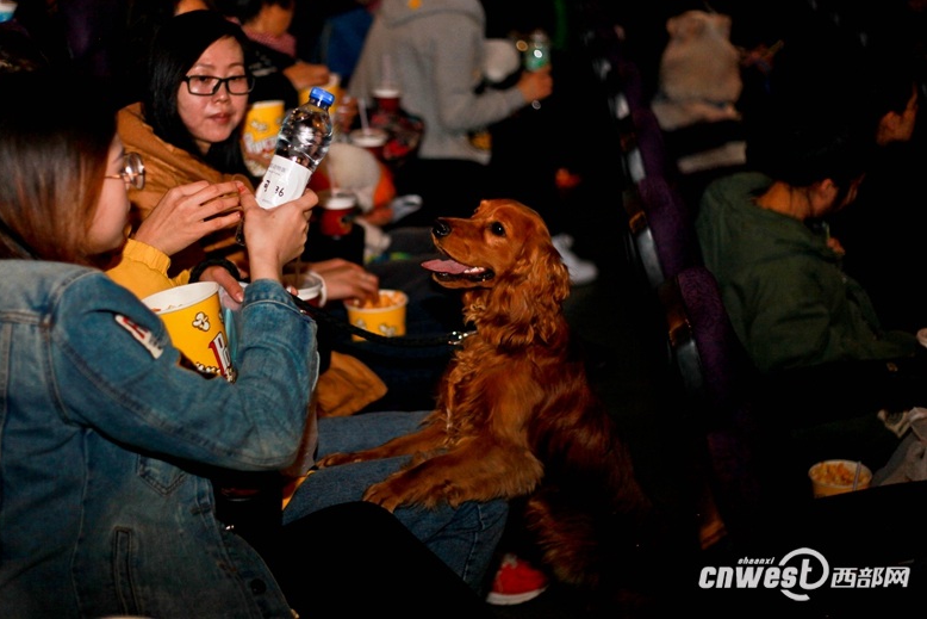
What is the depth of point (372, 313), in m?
2.71
